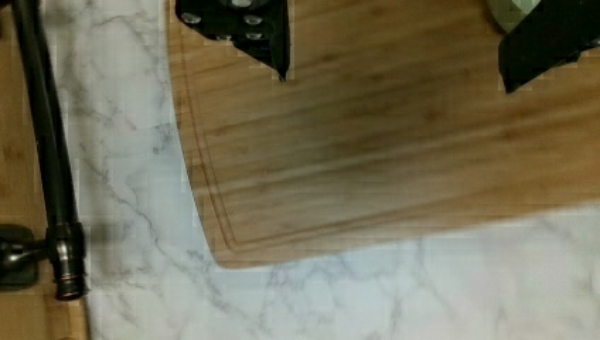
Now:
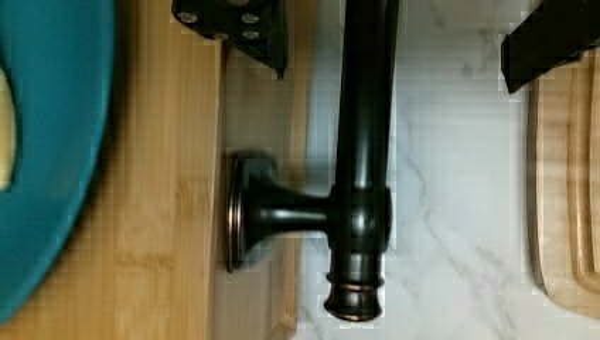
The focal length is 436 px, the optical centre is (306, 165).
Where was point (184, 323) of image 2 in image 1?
out of view
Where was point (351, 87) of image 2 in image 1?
[47, 176]
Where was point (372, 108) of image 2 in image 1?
[59, 184]
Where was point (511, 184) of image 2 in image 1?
[195, 208]
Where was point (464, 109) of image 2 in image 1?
[161, 174]
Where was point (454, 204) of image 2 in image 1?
[169, 230]
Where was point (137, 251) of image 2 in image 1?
out of view
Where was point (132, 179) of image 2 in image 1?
out of view
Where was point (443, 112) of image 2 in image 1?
[150, 179]
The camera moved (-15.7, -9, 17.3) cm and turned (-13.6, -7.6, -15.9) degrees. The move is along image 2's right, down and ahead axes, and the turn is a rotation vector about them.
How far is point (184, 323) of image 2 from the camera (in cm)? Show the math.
Same point in image 1: out of view, so can't triangulate
Depth by eye: about 15.3 cm
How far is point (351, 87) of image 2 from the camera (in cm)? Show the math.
Same point in image 1: (47, 176)
Lens distortion: small
Corrected for the turn = (47, 176) rotated by (13.6, 7.6, 15.9) degrees = (132, 12)
Disparity in x = 132 - 351 = -219 px
Pixels from centre = 132 - 306 = -174 px
Depth = (focal length * move right - pixels from centre * move ahead) / disparity = (436 * (-15.7) - (-174) * 17.3) / (-219) = (-6845.2 - (-3010.2)) / (-219) = -3835 / (-219) = 17.5 cm
